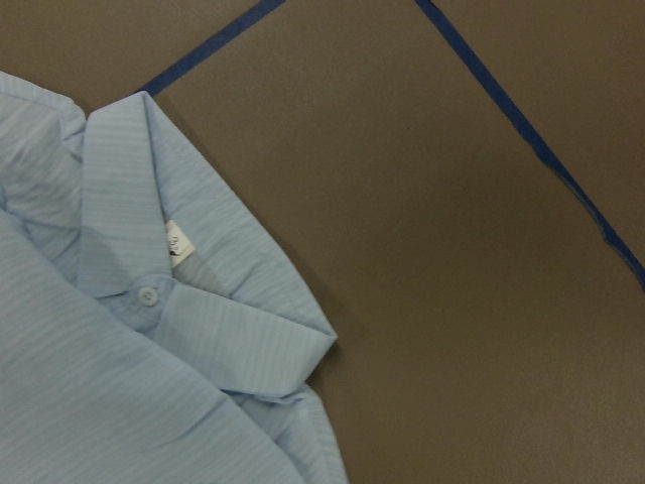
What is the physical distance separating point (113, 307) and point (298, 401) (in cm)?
12.8

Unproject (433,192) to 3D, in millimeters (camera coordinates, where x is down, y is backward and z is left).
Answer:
(-31, -302, -71)

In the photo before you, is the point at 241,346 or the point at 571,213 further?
the point at 571,213

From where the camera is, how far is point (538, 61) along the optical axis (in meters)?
0.31

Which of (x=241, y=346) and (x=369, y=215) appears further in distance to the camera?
(x=369, y=215)

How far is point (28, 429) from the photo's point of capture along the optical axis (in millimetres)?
221

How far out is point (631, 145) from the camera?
0.30m

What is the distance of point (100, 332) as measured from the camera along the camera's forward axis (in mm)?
242

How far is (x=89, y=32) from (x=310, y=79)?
0.483ft

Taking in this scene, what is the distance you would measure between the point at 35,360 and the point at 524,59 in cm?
33.6

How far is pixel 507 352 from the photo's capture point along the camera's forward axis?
29.5 centimetres

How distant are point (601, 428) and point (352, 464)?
0.519 feet

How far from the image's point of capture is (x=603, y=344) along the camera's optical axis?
29.6cm

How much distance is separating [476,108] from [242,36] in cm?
16.0

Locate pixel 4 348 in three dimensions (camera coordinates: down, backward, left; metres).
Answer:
(0.052, -0.223, 0.153)

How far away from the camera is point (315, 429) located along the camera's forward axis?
28.3 centimetres

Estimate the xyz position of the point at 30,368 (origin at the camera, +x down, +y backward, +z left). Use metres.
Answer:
(0.062, -0.225, 0.142)

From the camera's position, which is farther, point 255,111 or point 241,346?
point 255,111

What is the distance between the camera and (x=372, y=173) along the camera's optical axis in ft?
0.99

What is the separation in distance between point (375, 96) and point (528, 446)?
0.796ft

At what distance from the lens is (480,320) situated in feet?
0.97
